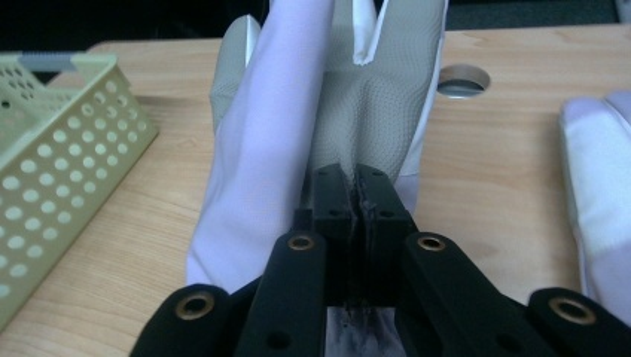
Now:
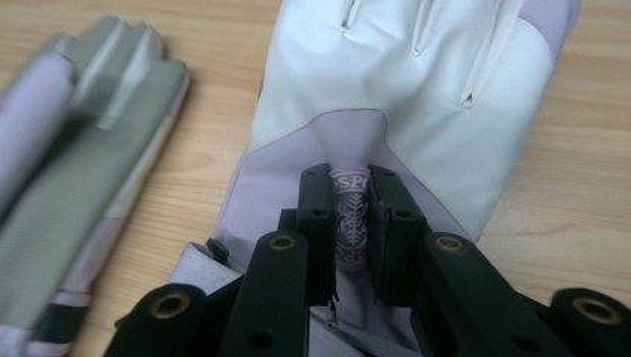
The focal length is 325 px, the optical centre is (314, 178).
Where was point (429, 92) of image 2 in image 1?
out of view
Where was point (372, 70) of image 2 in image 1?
out of view
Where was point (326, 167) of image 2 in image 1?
moved
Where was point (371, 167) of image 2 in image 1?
moved
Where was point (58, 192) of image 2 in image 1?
hidden
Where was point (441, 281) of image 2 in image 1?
on the gripper
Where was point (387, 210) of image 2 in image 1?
on the gripper
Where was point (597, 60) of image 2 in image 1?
out of view
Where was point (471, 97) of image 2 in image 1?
out of view
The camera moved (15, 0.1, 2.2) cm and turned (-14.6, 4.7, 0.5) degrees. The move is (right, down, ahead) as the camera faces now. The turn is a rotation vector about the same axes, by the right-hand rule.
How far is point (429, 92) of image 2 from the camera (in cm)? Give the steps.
Match in image 1: out of view, so can't triangulate
Estimated depth ≈ 9.9 cm
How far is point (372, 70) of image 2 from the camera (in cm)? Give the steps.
Match in image 1: out of view, so can't triangulate
Estimated depth ≈ 9.8 cm
